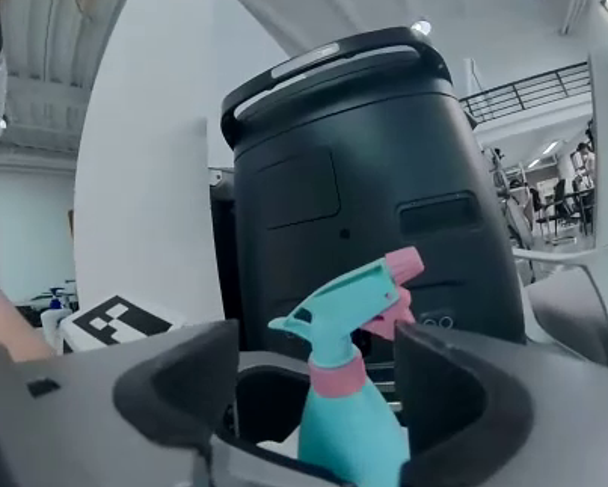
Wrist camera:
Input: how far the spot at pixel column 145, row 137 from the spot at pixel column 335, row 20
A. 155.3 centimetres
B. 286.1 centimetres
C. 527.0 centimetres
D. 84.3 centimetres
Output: C.
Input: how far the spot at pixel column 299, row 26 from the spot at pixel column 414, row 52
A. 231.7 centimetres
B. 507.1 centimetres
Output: B.
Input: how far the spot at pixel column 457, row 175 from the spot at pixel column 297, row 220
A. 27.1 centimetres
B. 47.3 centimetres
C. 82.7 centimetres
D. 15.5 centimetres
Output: A.
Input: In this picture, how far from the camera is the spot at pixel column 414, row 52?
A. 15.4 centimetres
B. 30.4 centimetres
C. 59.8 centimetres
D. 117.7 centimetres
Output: B.
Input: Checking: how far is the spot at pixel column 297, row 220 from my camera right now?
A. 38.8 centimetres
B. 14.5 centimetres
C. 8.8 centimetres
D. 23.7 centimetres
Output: A.
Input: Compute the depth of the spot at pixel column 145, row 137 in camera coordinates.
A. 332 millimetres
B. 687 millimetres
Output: A.
